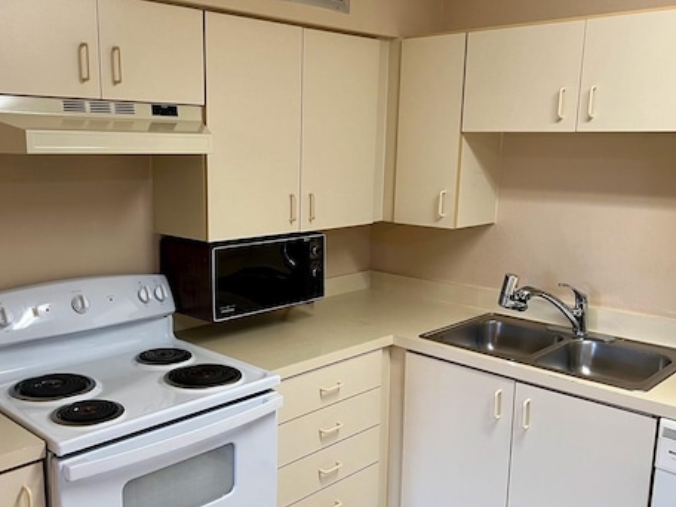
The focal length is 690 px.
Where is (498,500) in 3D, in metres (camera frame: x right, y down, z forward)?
(0.56, 0.86, 2.42)

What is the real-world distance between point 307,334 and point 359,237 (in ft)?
2.82

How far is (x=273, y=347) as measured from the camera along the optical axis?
244cm

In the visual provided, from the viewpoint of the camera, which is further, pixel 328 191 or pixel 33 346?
pixel 328 191

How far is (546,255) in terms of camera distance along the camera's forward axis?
9.40 ft

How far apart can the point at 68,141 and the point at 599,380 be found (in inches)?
66.7

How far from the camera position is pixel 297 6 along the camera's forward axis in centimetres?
243

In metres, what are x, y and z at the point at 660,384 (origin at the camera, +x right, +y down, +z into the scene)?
(0.97, 0.40, 2.16)

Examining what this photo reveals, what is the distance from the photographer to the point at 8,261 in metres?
2.10

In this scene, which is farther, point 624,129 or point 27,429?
point 624,129

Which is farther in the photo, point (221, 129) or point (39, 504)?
point (221, 129)

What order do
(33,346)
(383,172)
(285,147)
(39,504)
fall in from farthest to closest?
(383,172)
(285,147)
(33,346)
(39,504)

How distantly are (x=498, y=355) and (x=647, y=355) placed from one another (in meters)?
0.54

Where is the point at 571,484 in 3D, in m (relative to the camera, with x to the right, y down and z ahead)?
(0.74, 0.73, 2.23)

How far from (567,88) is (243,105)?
110 centimetres

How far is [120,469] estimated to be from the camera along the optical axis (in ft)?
5.64

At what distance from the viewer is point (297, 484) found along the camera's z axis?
235 cm

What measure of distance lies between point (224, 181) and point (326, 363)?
2.33 ft

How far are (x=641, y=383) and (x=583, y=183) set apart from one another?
34.5 inches

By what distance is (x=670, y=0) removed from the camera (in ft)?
8.27

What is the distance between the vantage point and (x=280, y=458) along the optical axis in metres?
2.28

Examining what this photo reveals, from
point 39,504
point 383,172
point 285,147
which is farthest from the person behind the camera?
point 383,172

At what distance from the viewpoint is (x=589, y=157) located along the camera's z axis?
8.92ft
